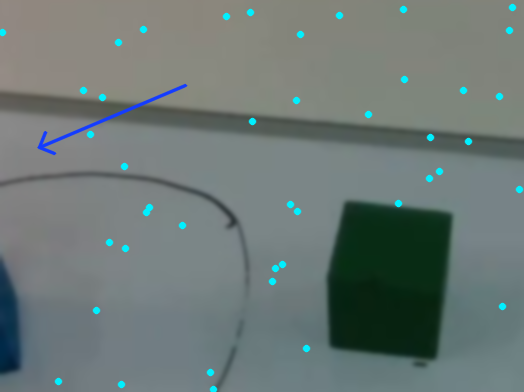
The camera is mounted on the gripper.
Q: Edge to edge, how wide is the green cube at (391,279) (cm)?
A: 5.0
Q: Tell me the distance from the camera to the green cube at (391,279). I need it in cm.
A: 44.7
